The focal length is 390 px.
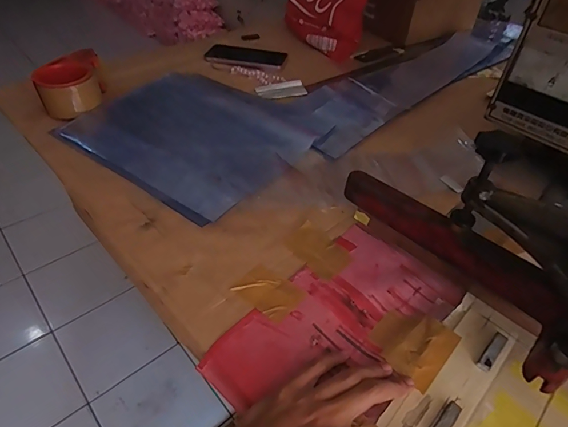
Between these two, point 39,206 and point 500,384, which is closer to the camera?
point 500,384

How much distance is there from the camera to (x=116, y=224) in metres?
0.45

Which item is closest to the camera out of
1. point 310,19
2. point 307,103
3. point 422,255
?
point 422,255

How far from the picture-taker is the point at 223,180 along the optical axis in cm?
49.8

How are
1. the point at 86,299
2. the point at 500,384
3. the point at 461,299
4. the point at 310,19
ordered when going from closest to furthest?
the point at 500,384 → the point at 461,299 → the point at 310,19 → the point at 86,299

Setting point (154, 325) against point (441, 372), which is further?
point (154, 325)

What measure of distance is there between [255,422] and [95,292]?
1432 millimetres

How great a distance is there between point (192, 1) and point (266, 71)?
84.88 inches

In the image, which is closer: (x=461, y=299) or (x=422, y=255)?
(x=461, y=299)

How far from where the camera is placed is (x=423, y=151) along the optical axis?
0.60m

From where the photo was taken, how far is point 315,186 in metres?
0.52

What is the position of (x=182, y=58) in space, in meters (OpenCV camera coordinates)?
(-0.207, -0.315, 0.794)

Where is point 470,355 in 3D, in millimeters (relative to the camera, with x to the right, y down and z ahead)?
(170, 130, 358)

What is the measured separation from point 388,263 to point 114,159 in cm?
36.9

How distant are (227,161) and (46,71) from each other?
331 millimetres

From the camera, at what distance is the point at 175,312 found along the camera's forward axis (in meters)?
0.38

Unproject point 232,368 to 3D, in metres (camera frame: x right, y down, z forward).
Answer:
(-0.045, 0.137, 0.346)

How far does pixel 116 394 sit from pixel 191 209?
95.5 centimetres

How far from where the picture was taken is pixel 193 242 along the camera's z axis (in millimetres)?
434

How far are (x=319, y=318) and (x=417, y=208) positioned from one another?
0.15 metres

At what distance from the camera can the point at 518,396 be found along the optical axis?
335 millimetres

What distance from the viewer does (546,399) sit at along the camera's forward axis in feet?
1.10

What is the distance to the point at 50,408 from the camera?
111.0 centimetres
